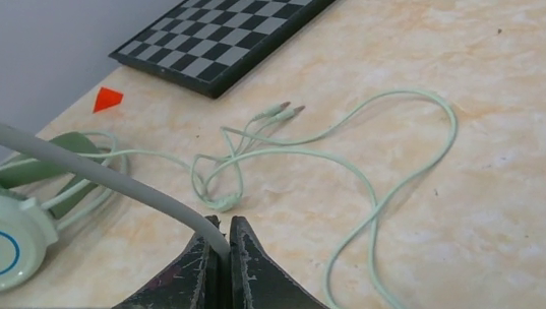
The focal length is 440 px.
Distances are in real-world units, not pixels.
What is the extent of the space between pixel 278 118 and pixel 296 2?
234 mm

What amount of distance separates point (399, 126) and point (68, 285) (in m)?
0.34

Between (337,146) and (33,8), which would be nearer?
(337,146)

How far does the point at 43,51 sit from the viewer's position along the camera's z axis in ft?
2.26

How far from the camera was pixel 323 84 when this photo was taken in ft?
1.61

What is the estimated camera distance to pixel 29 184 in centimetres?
55.6

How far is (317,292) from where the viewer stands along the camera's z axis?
1.020ft

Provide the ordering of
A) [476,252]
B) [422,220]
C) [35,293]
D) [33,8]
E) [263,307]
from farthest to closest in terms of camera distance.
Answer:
[33,8], [35,293], [422,220], [476,252], [263,307]

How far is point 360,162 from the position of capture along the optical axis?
0.39 meters

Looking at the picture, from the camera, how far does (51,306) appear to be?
385 millimetres

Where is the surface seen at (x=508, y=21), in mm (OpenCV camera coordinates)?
(237, -134, 464)

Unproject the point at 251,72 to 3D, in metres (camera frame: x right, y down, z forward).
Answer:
(-0.028, -0.104, 0.566)

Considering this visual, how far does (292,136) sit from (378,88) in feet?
0.33

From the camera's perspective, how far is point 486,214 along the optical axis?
313 mm

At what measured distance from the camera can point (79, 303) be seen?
0.38 meters

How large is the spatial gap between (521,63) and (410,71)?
96 millimetres

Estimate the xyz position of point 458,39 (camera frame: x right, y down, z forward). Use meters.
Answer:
(0.190, -0.119, 0.471)

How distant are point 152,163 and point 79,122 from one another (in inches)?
8.41

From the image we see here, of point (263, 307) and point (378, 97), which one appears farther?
point (378, 97)

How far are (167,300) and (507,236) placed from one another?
0.28m

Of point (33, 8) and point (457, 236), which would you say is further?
point (33, 8)

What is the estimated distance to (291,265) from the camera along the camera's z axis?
334 millimetres

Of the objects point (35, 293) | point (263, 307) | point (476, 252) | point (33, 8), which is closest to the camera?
point (263, 307)
